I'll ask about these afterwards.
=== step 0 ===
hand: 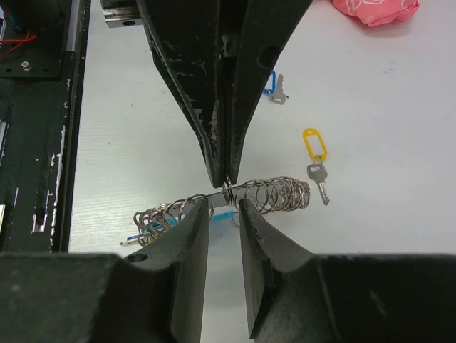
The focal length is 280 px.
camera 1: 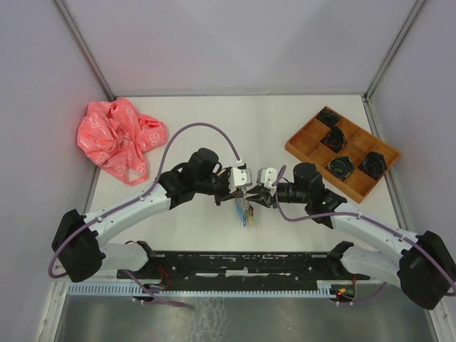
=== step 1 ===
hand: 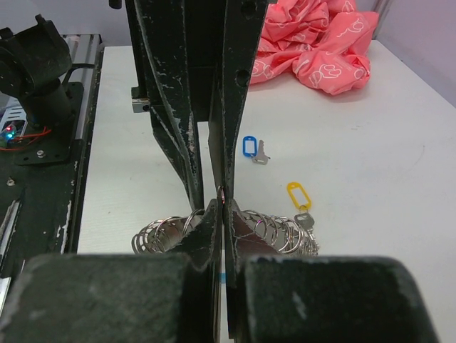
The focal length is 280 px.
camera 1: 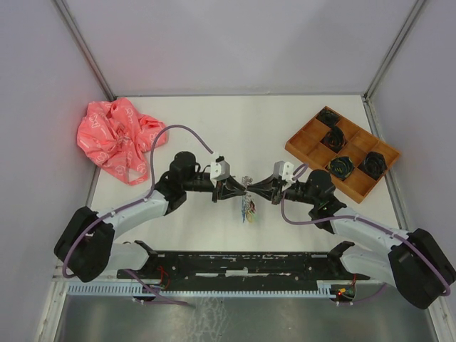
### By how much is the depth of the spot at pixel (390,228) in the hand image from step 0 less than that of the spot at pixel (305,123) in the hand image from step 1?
16.6cm.

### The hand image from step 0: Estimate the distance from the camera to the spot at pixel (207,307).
~26.5cm.

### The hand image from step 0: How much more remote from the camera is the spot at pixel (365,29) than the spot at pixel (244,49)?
~38.2cm.

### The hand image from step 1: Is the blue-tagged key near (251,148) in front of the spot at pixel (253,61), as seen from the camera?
No.

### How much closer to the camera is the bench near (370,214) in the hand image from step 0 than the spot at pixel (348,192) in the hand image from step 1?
7.1cm.

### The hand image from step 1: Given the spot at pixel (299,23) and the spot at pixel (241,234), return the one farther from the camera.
The spot at pixel (299,23).

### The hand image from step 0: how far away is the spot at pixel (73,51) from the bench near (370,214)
~43.0cm.

